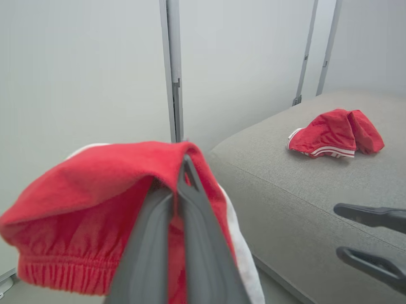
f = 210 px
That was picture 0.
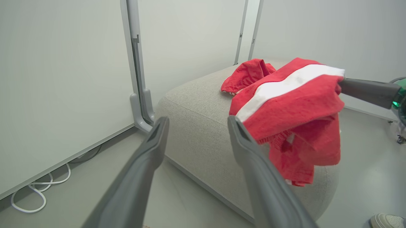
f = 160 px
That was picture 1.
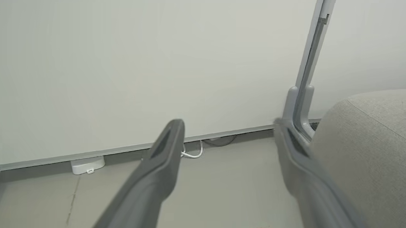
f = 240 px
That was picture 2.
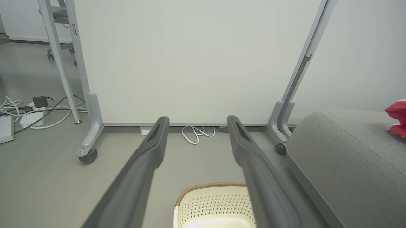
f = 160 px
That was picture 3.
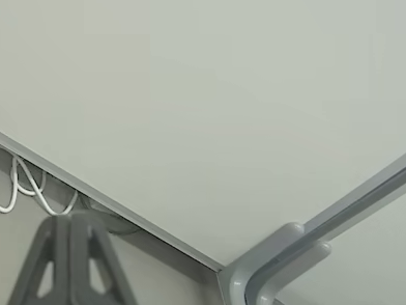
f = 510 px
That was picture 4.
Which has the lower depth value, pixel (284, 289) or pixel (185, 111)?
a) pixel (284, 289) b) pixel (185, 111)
b)
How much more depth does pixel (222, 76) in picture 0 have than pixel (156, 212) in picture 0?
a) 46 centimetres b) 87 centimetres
b)
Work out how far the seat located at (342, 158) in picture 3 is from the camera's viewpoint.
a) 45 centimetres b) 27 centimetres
a)
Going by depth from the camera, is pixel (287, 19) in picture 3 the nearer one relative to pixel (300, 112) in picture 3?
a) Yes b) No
a)
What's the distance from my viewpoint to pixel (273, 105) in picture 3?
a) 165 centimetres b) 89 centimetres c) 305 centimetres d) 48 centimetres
b)
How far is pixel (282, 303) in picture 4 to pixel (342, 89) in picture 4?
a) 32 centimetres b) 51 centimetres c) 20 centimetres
b)
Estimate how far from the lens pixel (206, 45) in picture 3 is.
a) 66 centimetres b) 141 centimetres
a)
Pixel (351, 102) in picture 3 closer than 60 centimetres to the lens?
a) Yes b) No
b)
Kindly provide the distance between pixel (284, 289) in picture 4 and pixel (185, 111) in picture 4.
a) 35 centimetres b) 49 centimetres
b)
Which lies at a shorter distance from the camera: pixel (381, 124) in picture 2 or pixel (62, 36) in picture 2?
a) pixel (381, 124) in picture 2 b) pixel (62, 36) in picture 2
a)
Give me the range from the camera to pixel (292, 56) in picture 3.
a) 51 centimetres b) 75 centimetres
b)
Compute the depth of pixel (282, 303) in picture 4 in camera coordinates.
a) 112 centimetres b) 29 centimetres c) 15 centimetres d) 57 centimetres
a)
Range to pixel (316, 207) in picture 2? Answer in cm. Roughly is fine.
6 centimetres
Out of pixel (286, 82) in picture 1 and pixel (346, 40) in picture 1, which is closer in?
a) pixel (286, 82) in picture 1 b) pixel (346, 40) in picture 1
a)
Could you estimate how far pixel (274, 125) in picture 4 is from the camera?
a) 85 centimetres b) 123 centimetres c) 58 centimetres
a)
